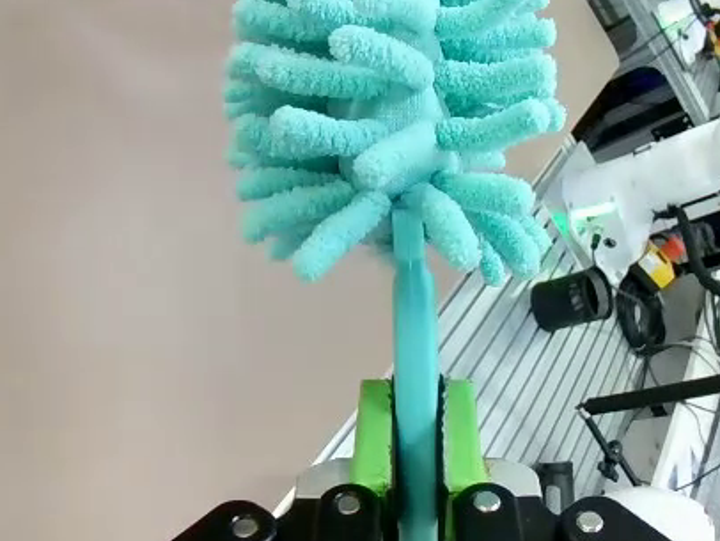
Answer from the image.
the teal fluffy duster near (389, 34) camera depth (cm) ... 11.4
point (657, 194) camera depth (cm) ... 96.4
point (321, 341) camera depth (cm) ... 52.1
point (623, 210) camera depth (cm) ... 100.6
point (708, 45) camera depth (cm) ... 202.7
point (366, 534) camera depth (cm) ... 9.4
